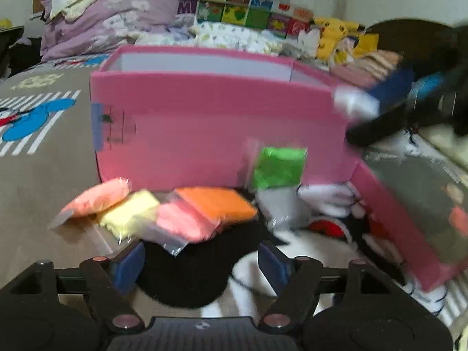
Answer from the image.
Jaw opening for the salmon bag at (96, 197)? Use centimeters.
roughly 2 cm
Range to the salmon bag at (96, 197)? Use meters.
roughly 0.17 m
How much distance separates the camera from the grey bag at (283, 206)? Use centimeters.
roughly 21 cm
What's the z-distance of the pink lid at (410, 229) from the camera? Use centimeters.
roughly 18 cm
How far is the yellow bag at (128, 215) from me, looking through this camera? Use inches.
roughly 7 in
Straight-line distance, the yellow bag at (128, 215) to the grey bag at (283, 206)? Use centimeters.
roughly 13 cm
